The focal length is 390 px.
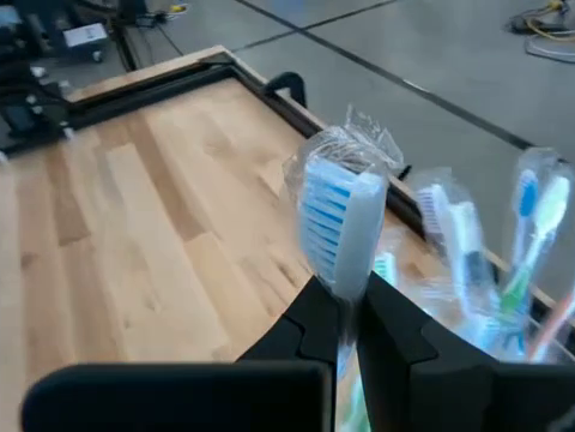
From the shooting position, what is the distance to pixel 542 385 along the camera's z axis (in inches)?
1.33

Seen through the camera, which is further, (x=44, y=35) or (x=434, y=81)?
(x=434, y=81)

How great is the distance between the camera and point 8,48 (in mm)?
255

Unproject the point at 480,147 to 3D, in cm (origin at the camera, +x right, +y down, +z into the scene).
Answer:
(94.8, -33.8, 184.8)

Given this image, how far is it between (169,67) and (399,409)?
87.2cm

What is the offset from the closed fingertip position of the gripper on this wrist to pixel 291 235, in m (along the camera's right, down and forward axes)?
(-0.011, 0.004, 0.340)

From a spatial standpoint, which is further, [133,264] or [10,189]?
[10,189]

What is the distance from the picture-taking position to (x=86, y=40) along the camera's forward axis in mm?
3104

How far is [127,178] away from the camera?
0.571m

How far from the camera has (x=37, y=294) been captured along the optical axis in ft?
1.427

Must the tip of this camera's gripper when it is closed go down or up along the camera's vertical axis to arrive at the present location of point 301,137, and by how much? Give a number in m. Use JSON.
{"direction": "up", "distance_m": 0.138}

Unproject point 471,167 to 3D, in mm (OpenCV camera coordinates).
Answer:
(854, -225, 1754)

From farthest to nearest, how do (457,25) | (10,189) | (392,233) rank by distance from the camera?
(457,25)
(10,189)
(392,233)

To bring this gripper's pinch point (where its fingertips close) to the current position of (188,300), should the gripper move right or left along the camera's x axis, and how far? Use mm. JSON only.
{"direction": "left", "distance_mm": 117}

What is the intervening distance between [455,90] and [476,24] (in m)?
1.077

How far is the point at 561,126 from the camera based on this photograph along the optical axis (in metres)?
1.890

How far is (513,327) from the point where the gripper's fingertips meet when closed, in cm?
20.2

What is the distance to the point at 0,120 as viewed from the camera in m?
0.681

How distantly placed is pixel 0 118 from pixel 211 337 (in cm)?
59.2

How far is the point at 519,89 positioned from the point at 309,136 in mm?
2171

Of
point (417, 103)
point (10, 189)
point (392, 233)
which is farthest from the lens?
point (417, 103)

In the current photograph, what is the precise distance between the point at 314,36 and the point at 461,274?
321.9 cm

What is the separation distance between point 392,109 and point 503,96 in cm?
64.6

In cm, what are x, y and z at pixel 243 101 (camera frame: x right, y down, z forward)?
(-7.6, -20.2, 69.3)

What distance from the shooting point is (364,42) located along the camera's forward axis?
2.890 m

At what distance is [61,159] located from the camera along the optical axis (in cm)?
63.0

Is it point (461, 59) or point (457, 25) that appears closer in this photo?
point (461, 59)
